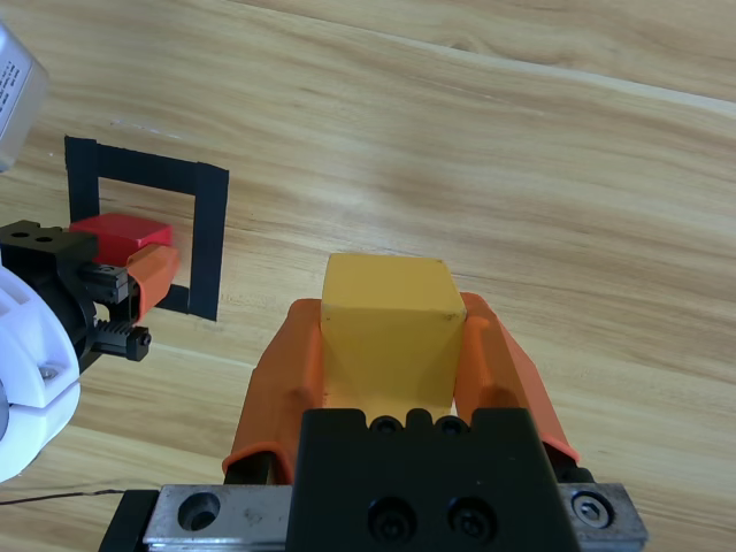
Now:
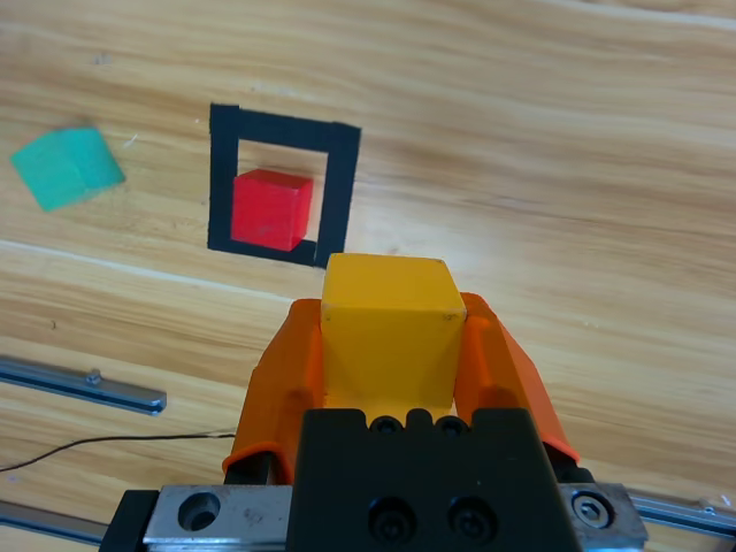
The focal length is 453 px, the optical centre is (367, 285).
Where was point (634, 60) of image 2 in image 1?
[511, 112]
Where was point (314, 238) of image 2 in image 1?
[186, 284]
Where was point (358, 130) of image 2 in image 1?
[225, 172]
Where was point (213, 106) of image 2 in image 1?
[68, 139]
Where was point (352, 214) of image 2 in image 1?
[225, 260]
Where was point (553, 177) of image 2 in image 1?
[434, 230]
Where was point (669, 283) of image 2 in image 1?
[560, 343]
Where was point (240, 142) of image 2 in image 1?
[100, 179]
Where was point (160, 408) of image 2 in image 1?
hidden
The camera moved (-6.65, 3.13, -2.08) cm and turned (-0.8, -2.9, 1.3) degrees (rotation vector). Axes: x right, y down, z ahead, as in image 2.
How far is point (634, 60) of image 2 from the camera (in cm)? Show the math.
Same point in image 1: (511, 112)
Lens distortion: small
Without the rotation = (511, 112) rotated by (0.8, 2.9, -1.3) degrees = (533, 98)
Shift in x = 533 − 634 = -101 px
Pixels from centre = 533 − 367 = 166 px
Depth = (focal length × move right − pixels from centre × move ahead) ÷ shift = (453 × (-6.65) − 166 × (-2.08)) ÷ (-101) = (-3012.45 − (-345.28)) ÷ (-101) = -2667.17 ÷ (-101) = 26.4 cm
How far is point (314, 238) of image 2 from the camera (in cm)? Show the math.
Same point in image 1: (186, 284)
Lens distortion: small
Without the rotation = (186, 284) rotated by (0.8, 2.9, -1.3) degrees = (212, 282)
Shift in x = 212 − 314 = -102 px
Pixels from centre = 212 − 367 = -155 px
Depth = (focal length × move right − pixels from centre × move ahead) ÷ shift = (453 × (-6.65) − (-155) × (-2.08)) ÷ (-102) = (-3012.45 − 322.4) ÷ (-102) = -3334.85 ÷ (-102) = 32.7 cm
